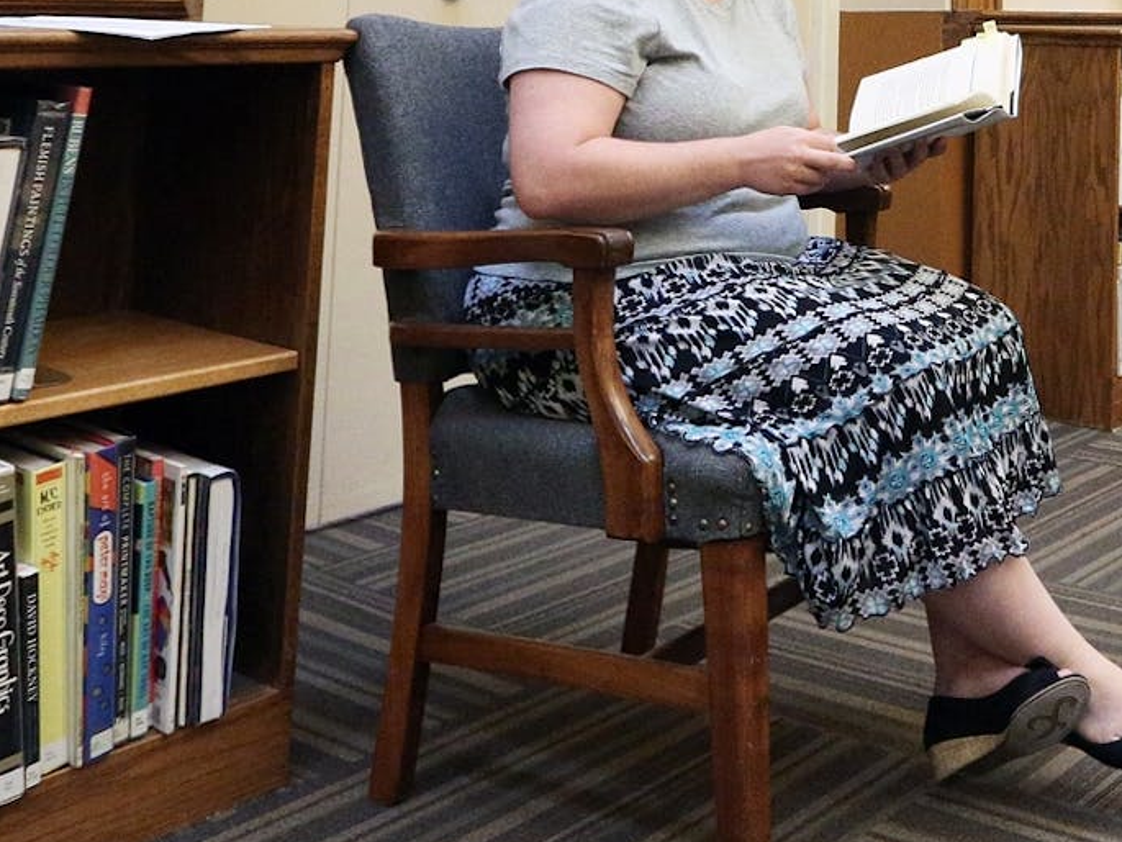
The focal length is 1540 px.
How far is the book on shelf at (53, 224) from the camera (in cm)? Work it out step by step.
Edge pixels: (83, 86), (21, 400)
Physical span ≈ 30.4 cm
Apparent span = √((83 - 21)² + (400 - 86)²) = 320 px
Depth = focal length · physical span / apparent span = 1540 · 30.4 / 320 = 146.3 cm
